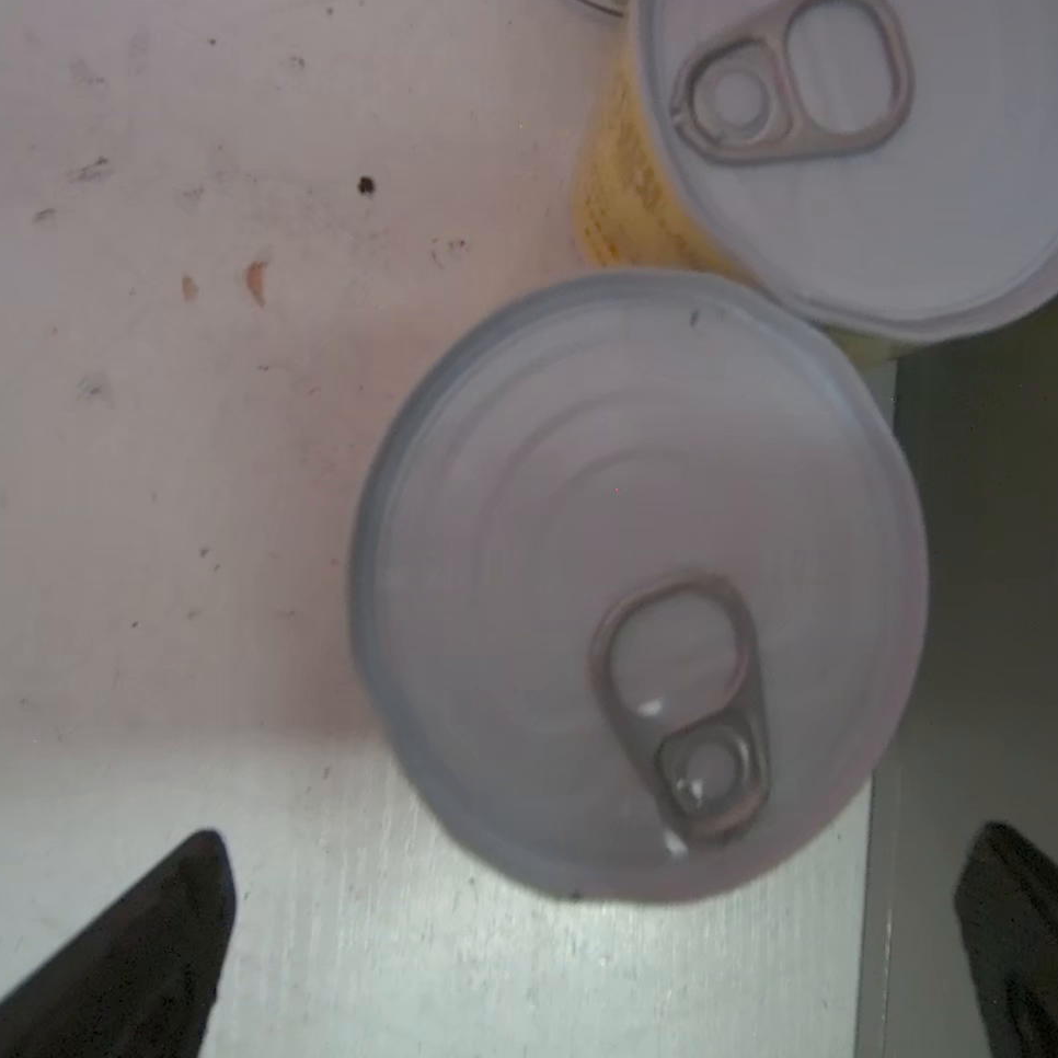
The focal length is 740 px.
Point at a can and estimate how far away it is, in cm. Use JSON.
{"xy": [637, 541], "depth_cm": 9.4}
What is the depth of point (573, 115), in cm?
15.4
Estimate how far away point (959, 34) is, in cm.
10.1
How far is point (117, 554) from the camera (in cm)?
13.9
